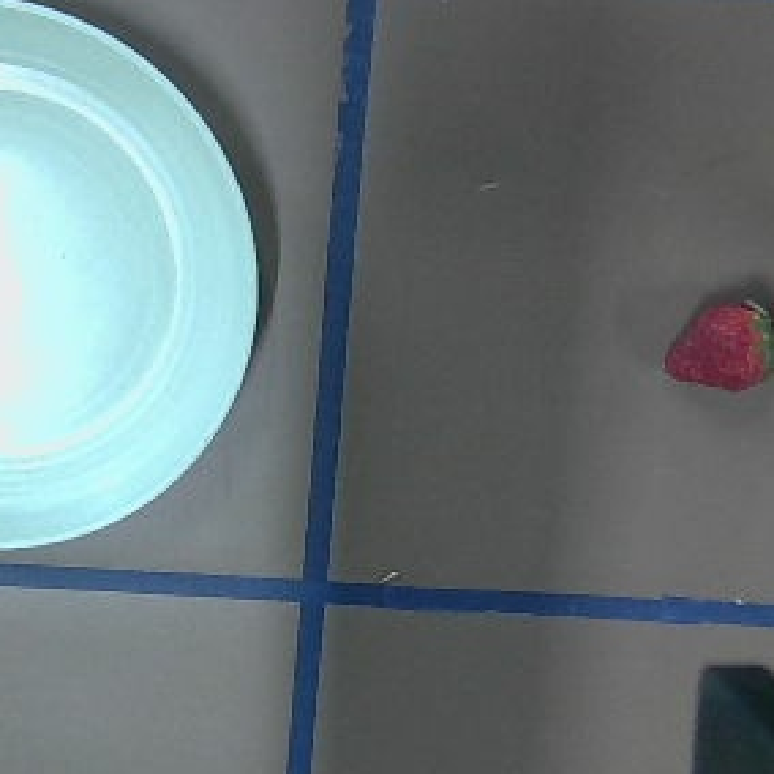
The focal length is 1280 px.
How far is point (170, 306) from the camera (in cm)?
46.6
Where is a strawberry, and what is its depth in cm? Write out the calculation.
Location: (726, 350)
Edge pixels: (722, 303), (722, 388)
Size in the image = 388 - 303 = 85 px
True size ≈ 3.0 cm
Distance from the camera = focal length * true size / size in the image = 1280 * 3.0 / 85 = 45.2 cm
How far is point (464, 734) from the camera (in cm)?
52.5
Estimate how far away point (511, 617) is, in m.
0.509
